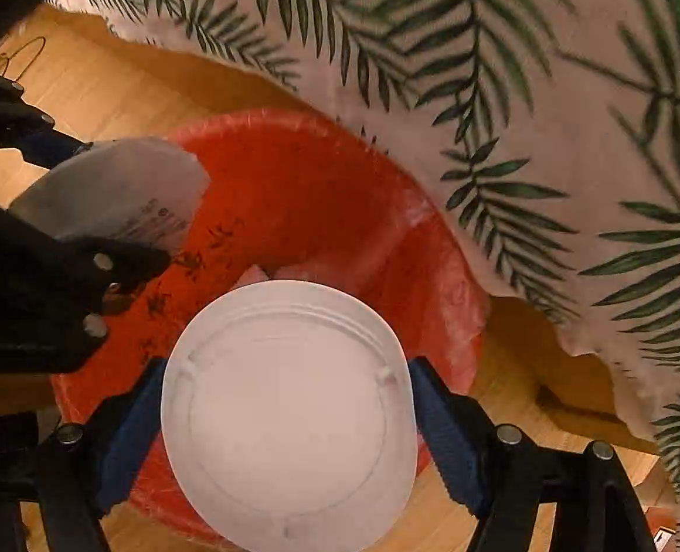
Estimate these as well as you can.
Prompt: How much extra depth does the point at 326,193 have over the point at 295,368?
(A) 0.422 m (B) 0.658 m (C) 0.270 m (D) 0.173 m
Response: (D) 0.173 m

Prompt: Out of the point at 583,214 and the point at 375,203, which is closer in?
(A) the point at 583,214 (B) the point at 375,203
Response: (A) the point at 583,214

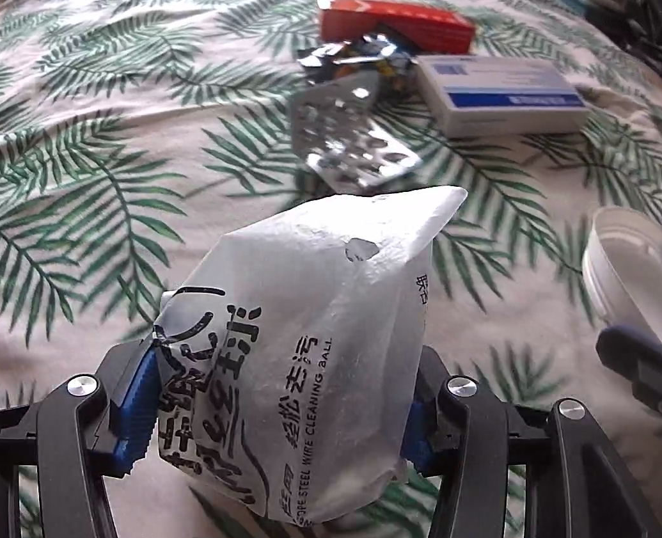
Prompt: Out of the point at 354,16 and the point at 504,189, which is closer in?
(A) the point at 504,189 (B) the point at 354,16
Response: (A) the point at 504,189

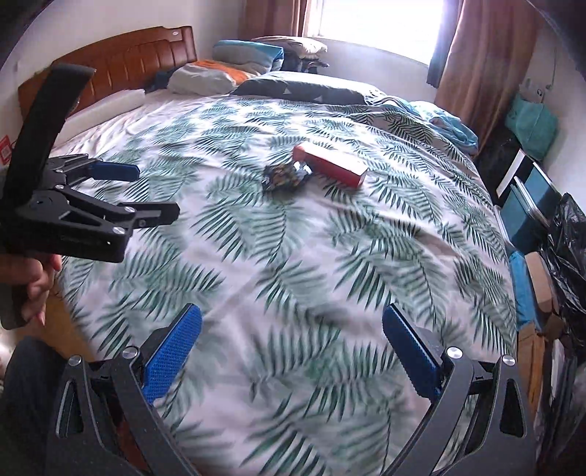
Prompt: Out of the point at 241,385 and the point at 293,232, which is closer in?
(A) the point at 241,385 (B) the point at 293,232
Response: (A) the point at 241,385

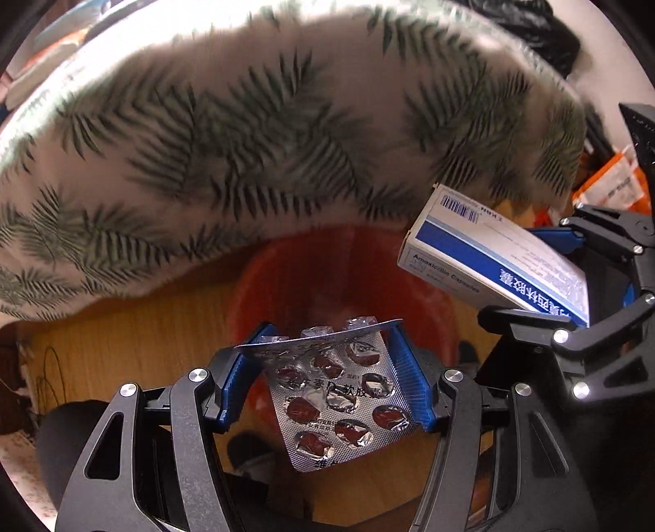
Prompt: Out of the point at 232,448 and the point at 141,137, which is closer in?
(A) the point at 232,448 (B) the point at 141,137
Response: (B) the point at 141,137

